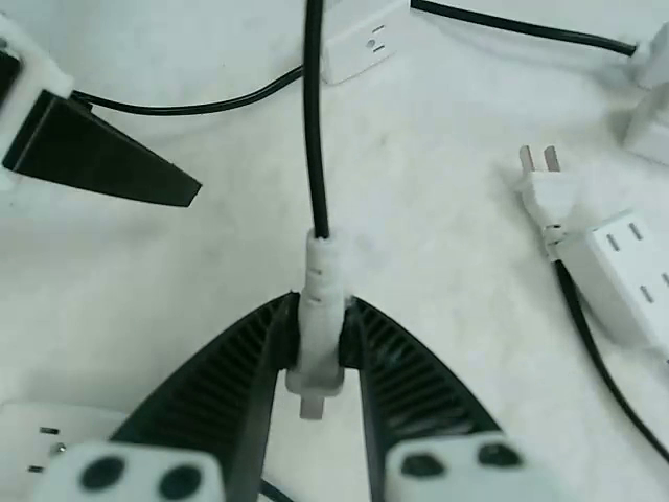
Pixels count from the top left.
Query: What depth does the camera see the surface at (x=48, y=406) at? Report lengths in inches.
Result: 6.7
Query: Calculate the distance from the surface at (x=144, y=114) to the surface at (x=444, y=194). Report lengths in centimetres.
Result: 14.6
